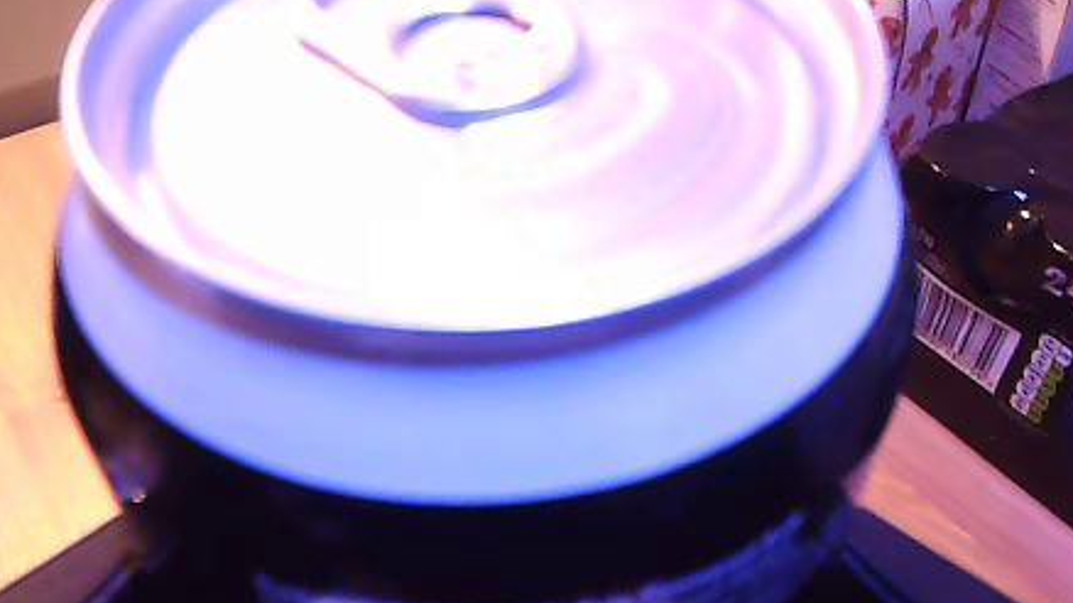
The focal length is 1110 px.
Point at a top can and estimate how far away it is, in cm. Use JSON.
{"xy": [447, 89], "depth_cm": 6.8}
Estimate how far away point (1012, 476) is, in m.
0.491
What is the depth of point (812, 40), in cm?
7.2
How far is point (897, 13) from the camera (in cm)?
59.2
